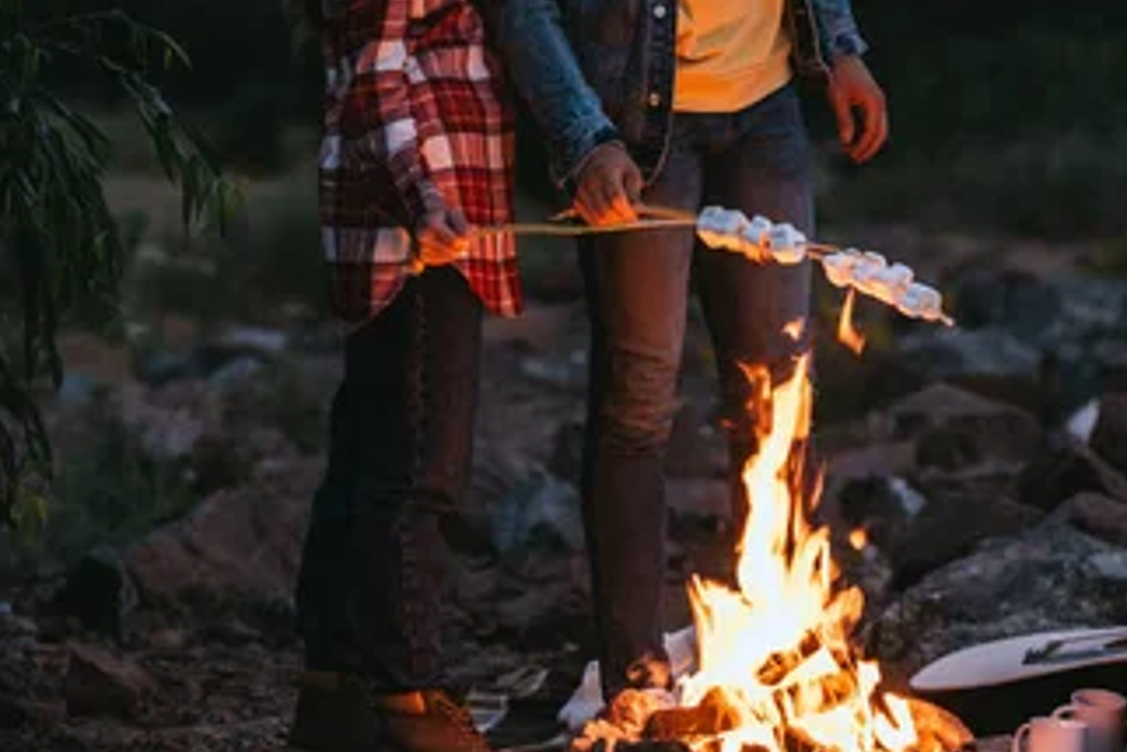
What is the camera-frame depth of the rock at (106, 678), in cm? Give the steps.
Edge pixels: (62, 684), (149, 684)
Actual span parallel to the image plane ≈ 15.7 cm
Span in pixels = 149 - 62 = 87 px
Focal length ≈ 3320 px
Distance = focal length × actual span / span in pixels = 3320 × 15.7 / 87 = 599.1 cm
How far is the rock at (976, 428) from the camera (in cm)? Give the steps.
Edge pixels: (894, 435), (1035, 416)
Actual span parallel to the image plane ≈ 37.3 cm
Span in pixels = √((1035 - 894)² + (435 - 416)²) = 142 px
Distance = focal length × actual span / span in pixels = 3320 × 37.3 / 142 = 872.1 cm
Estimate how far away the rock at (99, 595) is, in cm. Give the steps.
Edge pixels: (98, 550), (98, 637)
Actual span parallel to the image plane ≈ 18.9 cm
Span in pixels = 637 - 550 = 87 px
Distance = focal length × actual span / span in pixels = 3320 × 18.9 / 87 = 721.2 cm
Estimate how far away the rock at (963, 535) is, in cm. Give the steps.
Edge pixels: (890, 585), (1037, 512)
Actual span parallel to the image plane ≈ 34.5 cm
Span in pixels = √((1037 - 890)² + (585 - 512)²) = 164 px
Distance = focal length × actual span / span in pixels = 3320 × 34.5 / 164 = 698.4 cm
